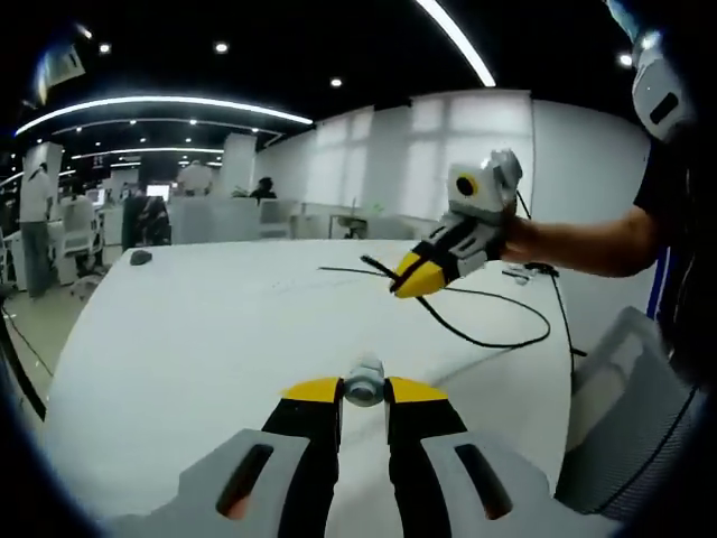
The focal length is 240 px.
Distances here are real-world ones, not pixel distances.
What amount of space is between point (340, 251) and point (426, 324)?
0.710 m

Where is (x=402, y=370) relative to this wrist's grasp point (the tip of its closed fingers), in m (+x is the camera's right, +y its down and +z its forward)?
(0.053, 0.078, 0.191)

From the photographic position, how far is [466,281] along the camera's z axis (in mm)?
838

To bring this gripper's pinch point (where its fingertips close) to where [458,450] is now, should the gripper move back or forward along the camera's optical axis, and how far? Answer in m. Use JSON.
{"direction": "back", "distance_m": 0.064}

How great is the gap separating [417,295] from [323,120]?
5.060 meters

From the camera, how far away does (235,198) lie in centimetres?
107.5

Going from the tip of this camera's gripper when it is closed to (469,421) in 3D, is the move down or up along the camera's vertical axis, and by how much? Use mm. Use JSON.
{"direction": "down", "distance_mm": 112}

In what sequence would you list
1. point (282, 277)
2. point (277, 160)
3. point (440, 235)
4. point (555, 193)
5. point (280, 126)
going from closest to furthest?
point (440, 235), point (282, 277), point (555, 193), point (280, 126), point (277, 160)

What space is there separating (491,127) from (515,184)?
2.772 metres

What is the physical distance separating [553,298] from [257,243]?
4.520ft

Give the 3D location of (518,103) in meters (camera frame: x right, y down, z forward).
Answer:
(1.775, -1.916, 1.731)

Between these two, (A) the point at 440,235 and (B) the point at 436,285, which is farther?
(A) the point at 440,235

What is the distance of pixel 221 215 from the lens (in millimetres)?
1040

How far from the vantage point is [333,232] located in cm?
371.1

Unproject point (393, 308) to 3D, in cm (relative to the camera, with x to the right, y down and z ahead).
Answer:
(7.1, 8.2, 52.2)

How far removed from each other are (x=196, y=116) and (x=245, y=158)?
1836 millimetres

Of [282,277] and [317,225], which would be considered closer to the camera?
[282,277]

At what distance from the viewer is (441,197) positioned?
2.678 metres

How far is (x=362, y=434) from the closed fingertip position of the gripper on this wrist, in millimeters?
127

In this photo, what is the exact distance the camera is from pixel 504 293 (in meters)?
0.756

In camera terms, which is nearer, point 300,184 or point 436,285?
point 436,285

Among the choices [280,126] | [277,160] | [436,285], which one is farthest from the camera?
[277,160]

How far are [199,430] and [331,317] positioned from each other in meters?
0.316

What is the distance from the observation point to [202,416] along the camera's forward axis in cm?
16.6

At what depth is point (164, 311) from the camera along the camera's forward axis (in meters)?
0.331

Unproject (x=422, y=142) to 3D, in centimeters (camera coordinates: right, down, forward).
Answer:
(80.4, -170.7, 273.0)

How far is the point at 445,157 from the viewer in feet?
8.373
